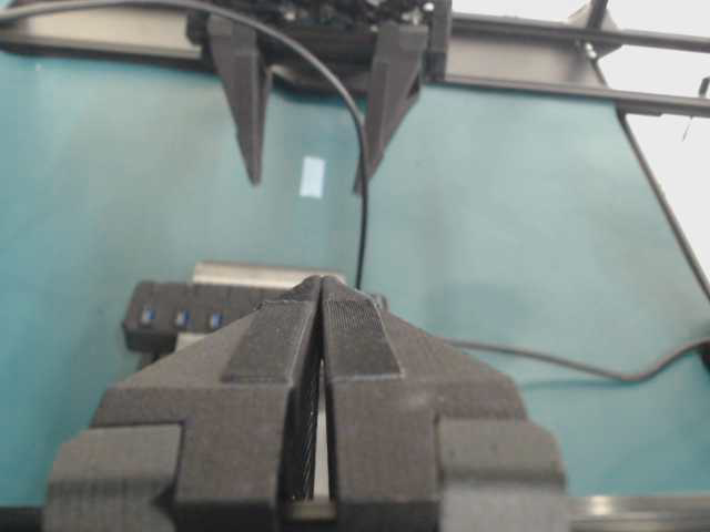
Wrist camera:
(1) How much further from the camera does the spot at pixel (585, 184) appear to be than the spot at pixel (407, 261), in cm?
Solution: 10.7
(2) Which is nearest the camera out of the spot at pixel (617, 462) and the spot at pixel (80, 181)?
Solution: spot at pixel (617, 462)
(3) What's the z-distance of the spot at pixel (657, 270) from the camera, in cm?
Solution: 59.7
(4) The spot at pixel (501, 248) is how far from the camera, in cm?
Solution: 59.9
